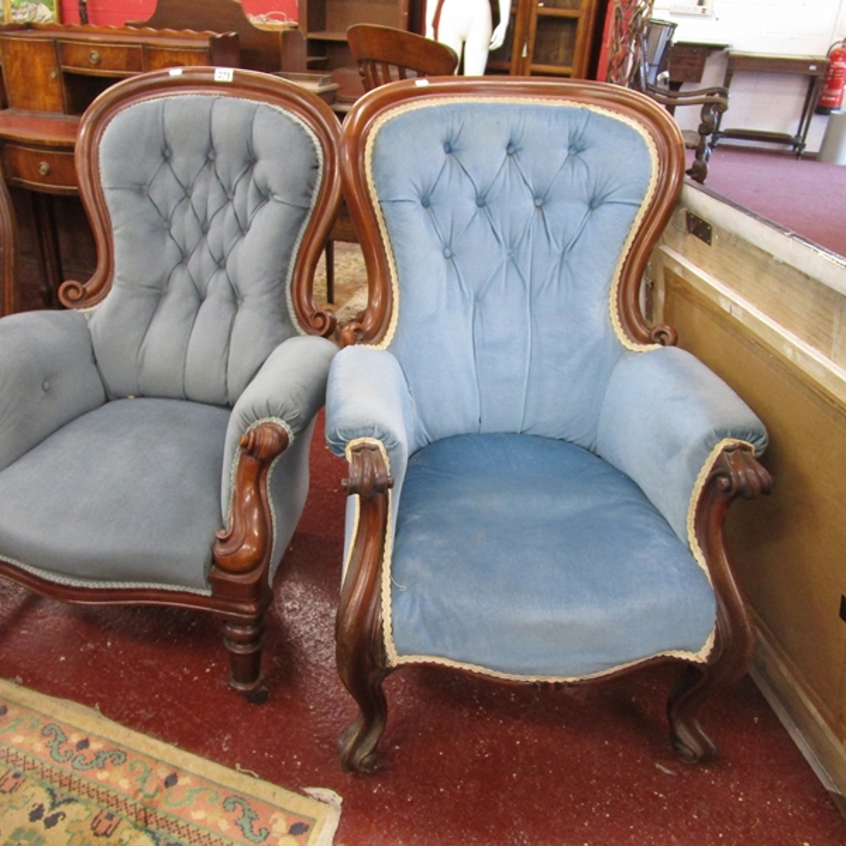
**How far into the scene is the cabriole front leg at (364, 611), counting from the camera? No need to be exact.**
approximately 5ft

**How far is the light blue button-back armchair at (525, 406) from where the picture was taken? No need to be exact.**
approximately 6ft

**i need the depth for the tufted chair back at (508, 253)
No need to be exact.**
approximately 6ft

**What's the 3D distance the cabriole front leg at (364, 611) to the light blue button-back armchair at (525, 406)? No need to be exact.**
approximately 2ft

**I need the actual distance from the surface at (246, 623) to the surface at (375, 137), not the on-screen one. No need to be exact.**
approximately 3ft

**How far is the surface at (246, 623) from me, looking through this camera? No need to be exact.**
approximately 6ft

